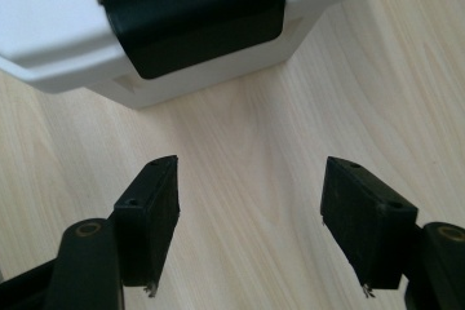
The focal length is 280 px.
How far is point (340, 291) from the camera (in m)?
0.25
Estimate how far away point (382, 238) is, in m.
0.07
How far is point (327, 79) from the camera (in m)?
0.25
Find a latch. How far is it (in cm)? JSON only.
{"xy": [199, 30], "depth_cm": 10.9}
